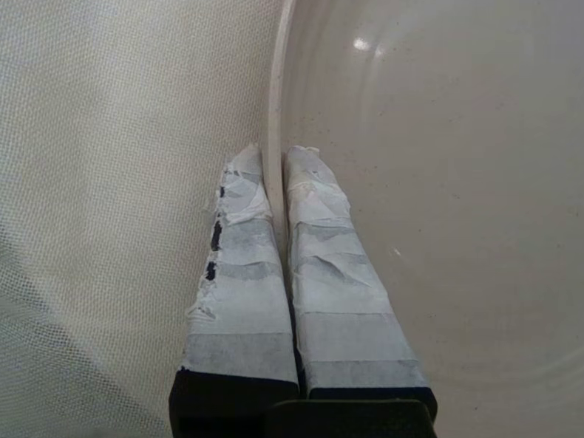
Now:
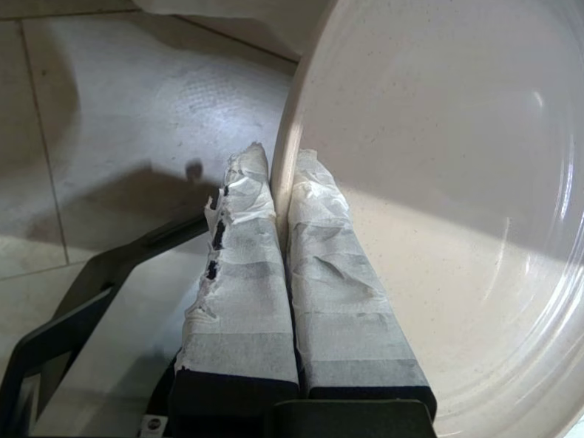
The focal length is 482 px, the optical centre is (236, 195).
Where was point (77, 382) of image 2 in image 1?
out of view
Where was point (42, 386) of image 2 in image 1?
out of view
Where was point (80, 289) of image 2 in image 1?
out of view
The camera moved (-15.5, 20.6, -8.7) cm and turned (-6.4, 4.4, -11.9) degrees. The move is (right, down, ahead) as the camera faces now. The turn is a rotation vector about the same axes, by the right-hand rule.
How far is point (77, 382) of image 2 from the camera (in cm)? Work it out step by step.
Same point in image 1: out of view, so can't triangulate
Depth ≈ 46.1 cm
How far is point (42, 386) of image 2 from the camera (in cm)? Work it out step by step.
Same point in image 1: out of view, so can't triangulate
Depth ≈ 47.4 cm
